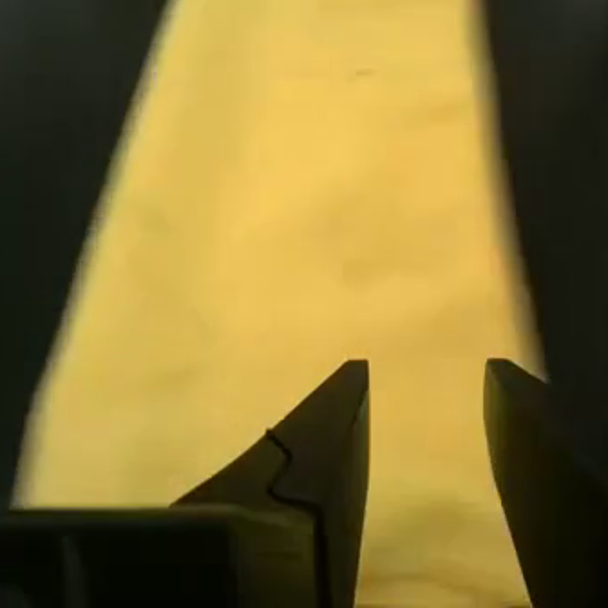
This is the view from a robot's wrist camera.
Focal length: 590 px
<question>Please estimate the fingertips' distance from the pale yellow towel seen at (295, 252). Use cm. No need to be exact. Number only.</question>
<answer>11</answer>
